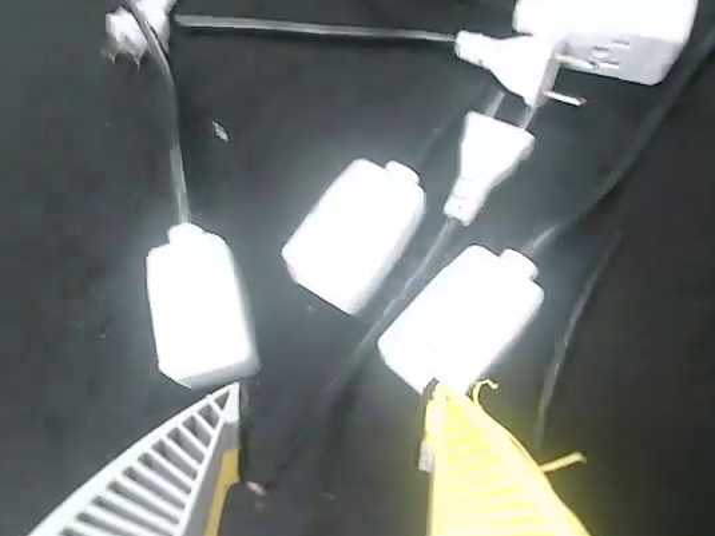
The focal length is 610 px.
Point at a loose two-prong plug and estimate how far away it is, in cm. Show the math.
Pixel: (480, 150)
Opposite edges: (455, 216), (504, 123)
Size in pixels = √((504 − 455)² + (216 − 123)²) = 105 px
Real size ≈ 3.7 cm
Distance = focal length × real size ÷ size in pixels = 610 × 3.7 ÷ 105 = 21.5 cm
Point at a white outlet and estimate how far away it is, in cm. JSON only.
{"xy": [608, 30], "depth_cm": 20.7}
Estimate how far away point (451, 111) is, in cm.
23.2
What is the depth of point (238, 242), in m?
0.234
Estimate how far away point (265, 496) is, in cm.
20.2
